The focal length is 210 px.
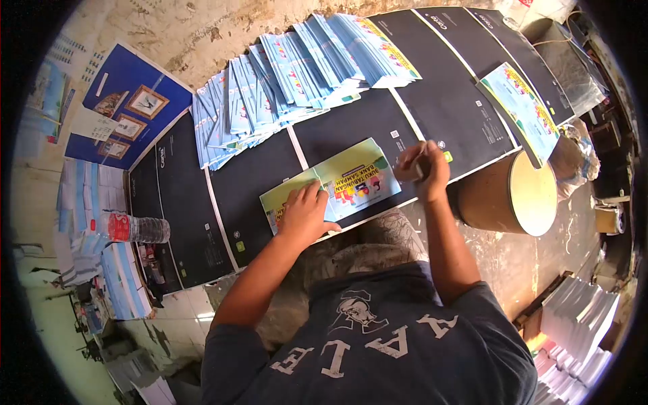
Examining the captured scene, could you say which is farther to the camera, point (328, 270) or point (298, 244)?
point (328, 270)

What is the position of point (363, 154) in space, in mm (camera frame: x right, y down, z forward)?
(76, -110, 448)

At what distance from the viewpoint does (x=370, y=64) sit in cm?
41.1

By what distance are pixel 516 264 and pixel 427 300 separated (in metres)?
1.400

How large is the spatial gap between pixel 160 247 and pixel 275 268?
0.591m

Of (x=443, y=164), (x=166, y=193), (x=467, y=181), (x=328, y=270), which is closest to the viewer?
(x=443, y=164)

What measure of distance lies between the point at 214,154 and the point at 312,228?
0.342 metres

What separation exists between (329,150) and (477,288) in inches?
16.80

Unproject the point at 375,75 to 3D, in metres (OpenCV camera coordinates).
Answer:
(0.109, -0.301, 0.409)

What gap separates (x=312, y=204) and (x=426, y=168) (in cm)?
21.5

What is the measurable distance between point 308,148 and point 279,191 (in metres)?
0.127

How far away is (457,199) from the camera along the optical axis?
1026 mm

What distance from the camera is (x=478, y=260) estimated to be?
105.4 cm

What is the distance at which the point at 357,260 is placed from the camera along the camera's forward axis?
490 mm

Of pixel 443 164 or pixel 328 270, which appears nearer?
pixel 443 164

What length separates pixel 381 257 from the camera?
1.533 feet

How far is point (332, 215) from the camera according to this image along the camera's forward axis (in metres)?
0.457

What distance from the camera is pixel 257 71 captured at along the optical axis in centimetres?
47.6

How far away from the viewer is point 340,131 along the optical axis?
48.1 cm

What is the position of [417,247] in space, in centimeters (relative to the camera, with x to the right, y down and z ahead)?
(21.7, 10.4, 46.9)

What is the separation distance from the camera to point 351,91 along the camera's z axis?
0.477 metres

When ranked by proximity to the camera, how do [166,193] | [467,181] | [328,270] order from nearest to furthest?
[328,270], [166,193], [467,181]

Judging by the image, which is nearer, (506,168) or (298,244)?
(298,244)
